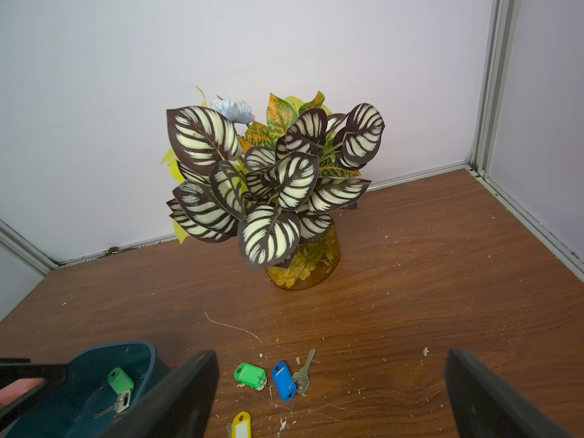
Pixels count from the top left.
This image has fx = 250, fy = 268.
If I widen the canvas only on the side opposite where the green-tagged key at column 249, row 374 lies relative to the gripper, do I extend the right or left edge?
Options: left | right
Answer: right
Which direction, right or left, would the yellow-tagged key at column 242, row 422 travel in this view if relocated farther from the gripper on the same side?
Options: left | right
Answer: left
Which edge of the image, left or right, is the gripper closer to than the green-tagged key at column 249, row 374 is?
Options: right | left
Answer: right
